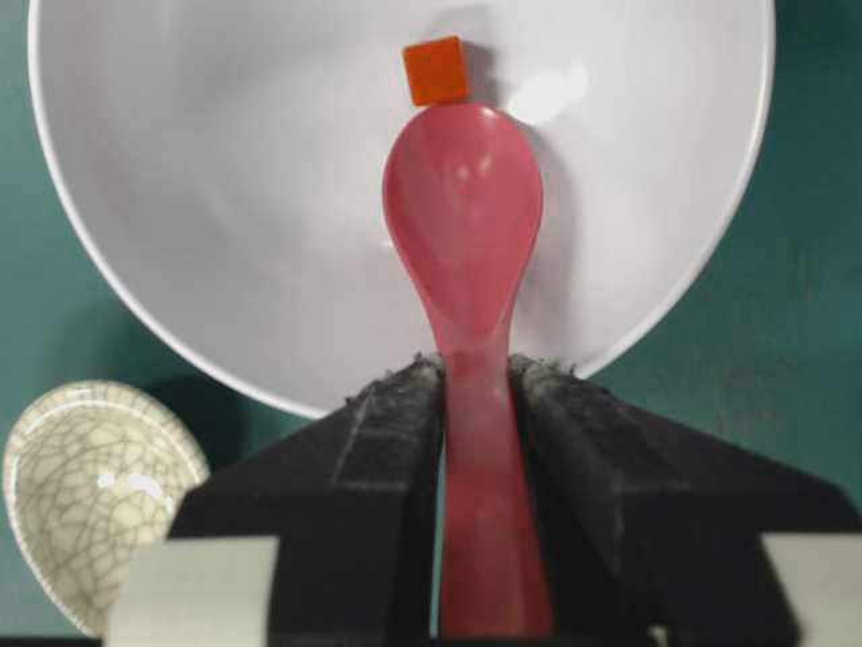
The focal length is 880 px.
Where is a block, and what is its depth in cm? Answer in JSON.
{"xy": [434, 70], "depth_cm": 21.8}
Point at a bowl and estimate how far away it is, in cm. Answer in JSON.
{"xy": [204, 202], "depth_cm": 22.0}
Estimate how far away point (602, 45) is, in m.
0.213
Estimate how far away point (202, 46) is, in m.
0.218
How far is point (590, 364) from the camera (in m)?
0.187
